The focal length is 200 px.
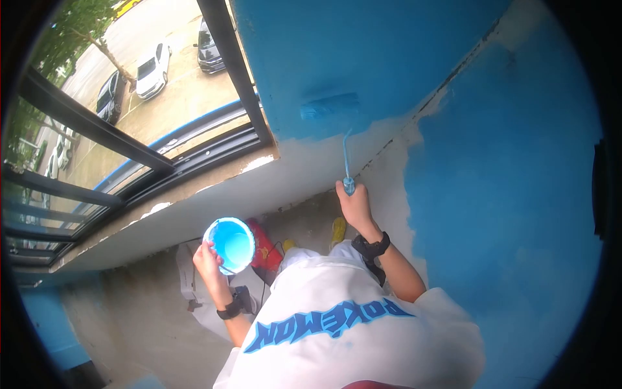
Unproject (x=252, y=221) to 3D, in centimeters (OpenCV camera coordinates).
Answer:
(-44.6, 27.8, 165.4)

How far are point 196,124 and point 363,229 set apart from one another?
643 mm

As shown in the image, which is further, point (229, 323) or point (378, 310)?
point (229, 323)

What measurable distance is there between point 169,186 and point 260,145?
0.342 metres

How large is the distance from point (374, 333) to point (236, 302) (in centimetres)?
33.5

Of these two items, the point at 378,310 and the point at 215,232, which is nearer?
the point at 378,310

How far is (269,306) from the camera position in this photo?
1.121 feet

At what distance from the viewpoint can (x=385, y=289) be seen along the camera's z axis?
504 millimetres

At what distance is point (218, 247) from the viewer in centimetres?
64.6

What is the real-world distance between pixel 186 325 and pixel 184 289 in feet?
1.332

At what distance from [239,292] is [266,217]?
124.4cm

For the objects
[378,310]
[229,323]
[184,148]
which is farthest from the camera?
[184,148]

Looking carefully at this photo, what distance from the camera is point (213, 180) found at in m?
0.566

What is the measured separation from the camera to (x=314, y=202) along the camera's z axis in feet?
5.448

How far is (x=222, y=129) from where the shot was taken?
1.986ft

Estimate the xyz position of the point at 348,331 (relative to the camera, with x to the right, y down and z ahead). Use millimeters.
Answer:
(62, 201, 222)

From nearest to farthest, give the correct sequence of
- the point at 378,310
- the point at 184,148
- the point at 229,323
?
the point at 378,310
the point at 229,323
the point at 184,148

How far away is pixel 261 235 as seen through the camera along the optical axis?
159.8 cm

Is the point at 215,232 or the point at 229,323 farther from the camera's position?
the point at 215,232

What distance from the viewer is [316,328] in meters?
0.247

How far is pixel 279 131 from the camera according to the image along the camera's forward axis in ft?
1.355

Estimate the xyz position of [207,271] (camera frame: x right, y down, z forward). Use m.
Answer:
(-0.221, 0.188, 0.386)

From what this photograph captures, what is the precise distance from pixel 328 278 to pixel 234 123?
0.552 m
